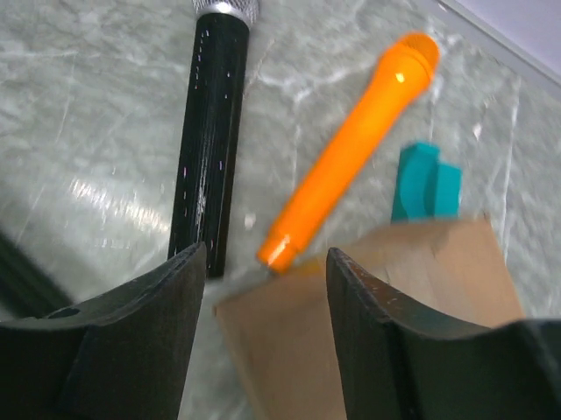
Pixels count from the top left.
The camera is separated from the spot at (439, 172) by 29 centimeters.
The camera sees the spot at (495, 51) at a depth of 36 centimeters.
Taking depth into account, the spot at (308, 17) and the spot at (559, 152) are 31 centimeters apart.
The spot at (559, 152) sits 37 centimeters from the camera.
